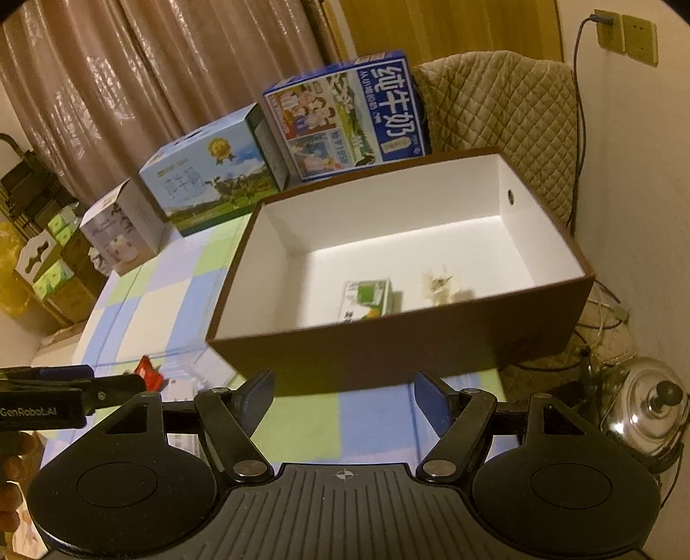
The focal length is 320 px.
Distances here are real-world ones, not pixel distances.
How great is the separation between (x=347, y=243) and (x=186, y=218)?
1.340 ft

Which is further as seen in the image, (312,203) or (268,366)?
(312,203)

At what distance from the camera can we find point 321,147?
1.976ft

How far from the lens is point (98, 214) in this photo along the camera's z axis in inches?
21.89

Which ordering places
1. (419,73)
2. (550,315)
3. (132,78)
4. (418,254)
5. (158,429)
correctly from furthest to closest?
(132,78) → (419,73) → (418,254) → (550,315) → (158,429)

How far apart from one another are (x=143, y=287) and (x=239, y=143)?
1.219 ft

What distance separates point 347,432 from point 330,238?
289 millimetres

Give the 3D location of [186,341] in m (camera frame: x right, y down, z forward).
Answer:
(-0.248, 0.067, 0.463)

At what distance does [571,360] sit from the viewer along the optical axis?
1.741 feet

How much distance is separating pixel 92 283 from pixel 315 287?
4.021 ft

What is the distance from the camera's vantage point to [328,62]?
112.5 centimetres

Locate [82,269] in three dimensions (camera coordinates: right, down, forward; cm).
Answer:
(-111.2, -12.6, 103.5)

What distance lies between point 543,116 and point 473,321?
24.95 inches

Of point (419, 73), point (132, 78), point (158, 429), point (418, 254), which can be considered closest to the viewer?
point (158, 429)

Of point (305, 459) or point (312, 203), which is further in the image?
point (312, 203)

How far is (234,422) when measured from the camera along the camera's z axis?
75 mm

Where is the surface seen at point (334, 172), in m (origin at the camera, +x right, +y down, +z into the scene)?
(-0.021, -0.267, 0.646)

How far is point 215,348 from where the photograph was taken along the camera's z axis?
0.279 metres

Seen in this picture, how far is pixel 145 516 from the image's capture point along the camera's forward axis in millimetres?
38

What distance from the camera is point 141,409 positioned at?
7.4 cm

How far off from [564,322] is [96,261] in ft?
4.907

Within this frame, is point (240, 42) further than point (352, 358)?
Yes

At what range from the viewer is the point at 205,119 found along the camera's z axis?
4.279 ft
